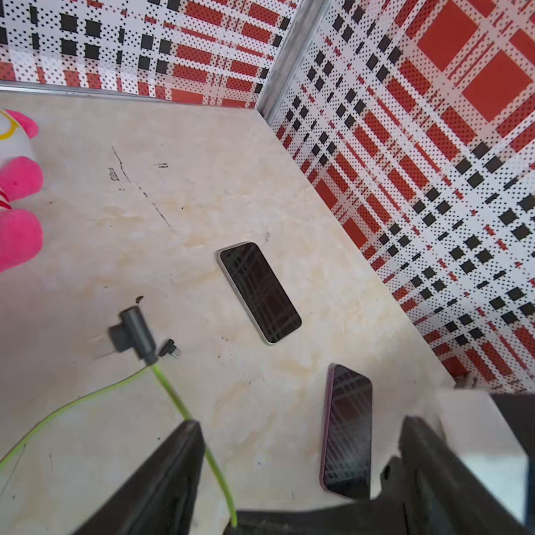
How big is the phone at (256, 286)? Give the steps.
Physical size ≈ 14.7 cm
Endpoints: (233, 246), (286, 335)
Size in pixels = √((286 − 233)² + (335 − 246)²) = 104 px
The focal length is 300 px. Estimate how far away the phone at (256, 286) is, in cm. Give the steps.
Depth = focal length × physical size ÷ size in pixels = 300 × 14.7 ÷ 104 = 42.4 cm
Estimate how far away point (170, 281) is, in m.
0.383
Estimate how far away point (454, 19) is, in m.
0.483
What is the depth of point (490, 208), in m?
0.521
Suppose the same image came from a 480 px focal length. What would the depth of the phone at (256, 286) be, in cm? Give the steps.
Depth = focal length × physical size ÷ size in pixels = 480 × 14.7 ÷ 104 = 67.8 cm
